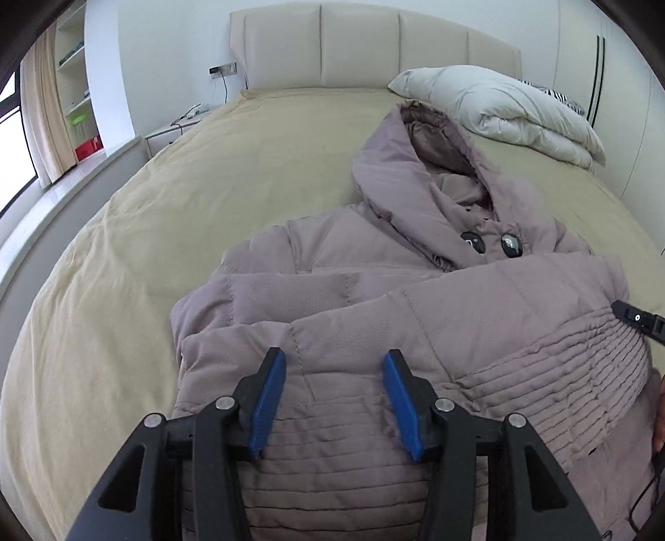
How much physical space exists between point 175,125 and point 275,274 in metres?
1.733

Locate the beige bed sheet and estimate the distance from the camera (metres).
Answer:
[186, 186], 0.357 metres

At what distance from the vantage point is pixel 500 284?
0.143 metres

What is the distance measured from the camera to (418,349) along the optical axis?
0.389 feet

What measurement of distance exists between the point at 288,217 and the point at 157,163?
482 mm

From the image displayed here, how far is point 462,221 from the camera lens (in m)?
0.226

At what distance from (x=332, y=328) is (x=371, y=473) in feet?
0.234

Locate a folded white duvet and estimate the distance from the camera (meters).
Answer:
[501, 111], 0.590 meters

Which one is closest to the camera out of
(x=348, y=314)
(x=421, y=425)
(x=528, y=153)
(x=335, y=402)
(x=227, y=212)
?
(x=421, y=425)

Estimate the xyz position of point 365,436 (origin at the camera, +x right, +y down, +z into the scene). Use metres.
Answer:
(0.013, 0.066, 0.088)

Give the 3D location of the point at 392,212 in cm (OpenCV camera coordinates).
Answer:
(5.3, -5.2, 22.0)

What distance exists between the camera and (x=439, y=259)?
0.649 feet

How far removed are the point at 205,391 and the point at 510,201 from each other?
1.137 feet

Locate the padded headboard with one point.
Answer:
(354, 43)

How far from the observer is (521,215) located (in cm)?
23.8

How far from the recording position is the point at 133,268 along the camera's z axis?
225 millimetres

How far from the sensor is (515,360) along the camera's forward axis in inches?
4.24

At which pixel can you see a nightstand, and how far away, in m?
[172, 132], 1.213 m

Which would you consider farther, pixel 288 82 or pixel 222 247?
pixel 288 82

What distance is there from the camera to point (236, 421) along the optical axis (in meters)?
0.065

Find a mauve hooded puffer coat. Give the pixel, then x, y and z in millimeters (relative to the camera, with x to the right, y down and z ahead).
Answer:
[376, 292], at (26, 13, 150)

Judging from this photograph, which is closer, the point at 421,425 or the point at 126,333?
the point at 421,425
